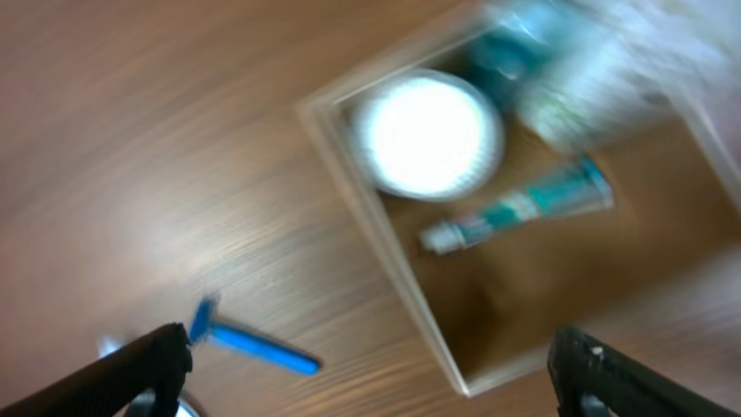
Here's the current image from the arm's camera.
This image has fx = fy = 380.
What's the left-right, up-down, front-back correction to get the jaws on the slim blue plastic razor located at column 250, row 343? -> It's 3.8 inches to the left, 6.3 inches down and 6.1 inches forward.
